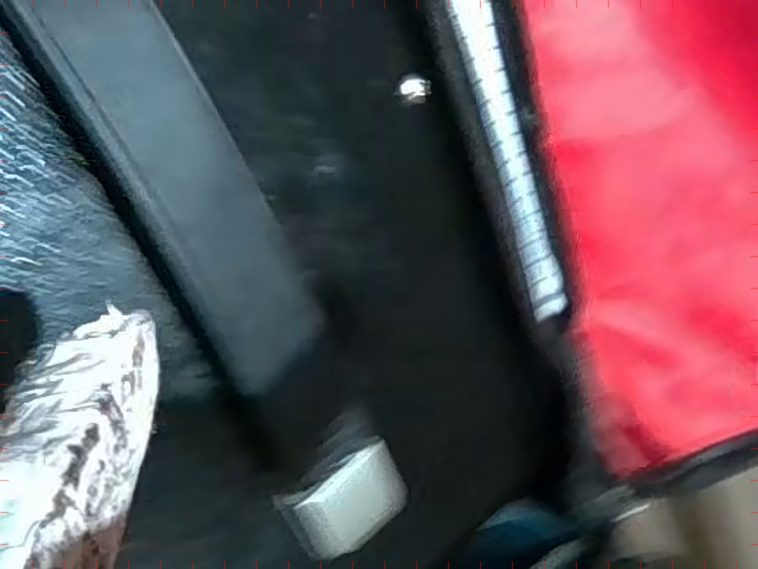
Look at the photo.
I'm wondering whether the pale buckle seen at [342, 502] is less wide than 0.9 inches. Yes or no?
no
